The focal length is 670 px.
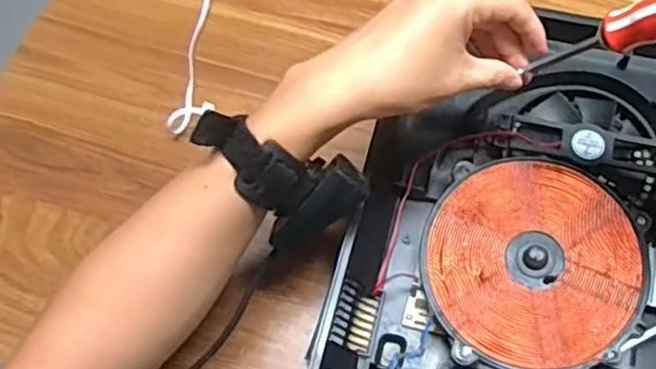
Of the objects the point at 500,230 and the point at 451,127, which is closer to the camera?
the point at 500,230

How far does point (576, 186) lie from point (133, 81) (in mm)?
396

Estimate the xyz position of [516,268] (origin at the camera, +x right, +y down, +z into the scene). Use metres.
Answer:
(0.131, 0.059, 0.455)

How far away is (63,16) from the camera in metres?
0.662

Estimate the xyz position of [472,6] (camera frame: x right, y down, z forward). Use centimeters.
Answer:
(8.4, -10.4, 38.8)

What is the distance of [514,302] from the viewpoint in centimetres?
44.8

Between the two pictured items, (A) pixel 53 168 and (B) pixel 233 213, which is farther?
(A) pixel 53 168

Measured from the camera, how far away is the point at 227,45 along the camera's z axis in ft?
2.093

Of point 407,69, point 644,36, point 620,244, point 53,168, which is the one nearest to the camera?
point 644,36

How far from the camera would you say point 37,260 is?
0.566 meters

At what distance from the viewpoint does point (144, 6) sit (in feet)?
2.185

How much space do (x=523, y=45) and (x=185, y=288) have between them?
258mm

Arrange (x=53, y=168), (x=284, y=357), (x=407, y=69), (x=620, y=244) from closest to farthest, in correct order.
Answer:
(x=407, y=69), (x=620, y=244), (x=284, y=357), (x=53, y=168)

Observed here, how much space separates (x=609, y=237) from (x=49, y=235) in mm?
434

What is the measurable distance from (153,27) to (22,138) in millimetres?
148

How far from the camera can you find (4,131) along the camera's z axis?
2.033 ft

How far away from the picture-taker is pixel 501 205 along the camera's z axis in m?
0.475

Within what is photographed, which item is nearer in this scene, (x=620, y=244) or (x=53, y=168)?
(x=620, y=244)

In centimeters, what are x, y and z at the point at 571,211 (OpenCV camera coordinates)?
(17.6, 1.9, 46.7)

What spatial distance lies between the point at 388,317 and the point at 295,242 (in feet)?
0.305

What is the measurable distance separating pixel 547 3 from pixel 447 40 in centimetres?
26.9

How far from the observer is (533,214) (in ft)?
1.543

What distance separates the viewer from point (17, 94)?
62.9cm
